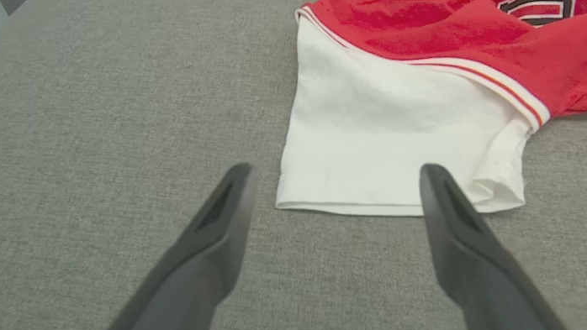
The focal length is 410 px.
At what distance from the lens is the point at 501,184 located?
19.0 centimetres

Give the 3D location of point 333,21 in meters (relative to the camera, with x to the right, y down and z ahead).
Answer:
(0.026, -0.093, 0.263)

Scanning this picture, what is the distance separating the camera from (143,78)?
0.258 meters

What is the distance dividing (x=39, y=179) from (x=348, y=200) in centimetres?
15.7

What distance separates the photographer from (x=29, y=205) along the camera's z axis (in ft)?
0.681

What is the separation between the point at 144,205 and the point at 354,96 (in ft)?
0.395

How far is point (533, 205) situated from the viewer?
20.1 centimetres

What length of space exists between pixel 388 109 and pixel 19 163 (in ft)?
0.645

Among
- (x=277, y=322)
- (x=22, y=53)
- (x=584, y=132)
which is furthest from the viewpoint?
(x=22, y=53)

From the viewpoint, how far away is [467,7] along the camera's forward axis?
0.250 meters

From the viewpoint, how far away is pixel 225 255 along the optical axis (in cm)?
8.3

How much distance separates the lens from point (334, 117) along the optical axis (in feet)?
0.734

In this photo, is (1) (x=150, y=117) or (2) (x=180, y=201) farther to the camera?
(1) (x=150, y=117)

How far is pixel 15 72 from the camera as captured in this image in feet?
0.897

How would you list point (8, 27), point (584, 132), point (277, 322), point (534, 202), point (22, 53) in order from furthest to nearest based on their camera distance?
point (8, 27) → point (22, 53) → point (584, 132) → point (534, 202) → point (277, 322)

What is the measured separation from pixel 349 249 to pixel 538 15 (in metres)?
0.208

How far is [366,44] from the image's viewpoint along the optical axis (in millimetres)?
256

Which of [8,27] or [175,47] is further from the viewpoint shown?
[8,27]

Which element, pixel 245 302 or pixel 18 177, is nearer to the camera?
pixel 245 302

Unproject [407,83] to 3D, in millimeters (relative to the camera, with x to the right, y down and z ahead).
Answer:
(61, -44, 217)

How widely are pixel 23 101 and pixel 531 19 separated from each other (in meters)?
0.326

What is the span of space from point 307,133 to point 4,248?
0.154 metres

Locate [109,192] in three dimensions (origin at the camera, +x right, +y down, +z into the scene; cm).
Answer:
(-9.1, 1.4, 21.0)
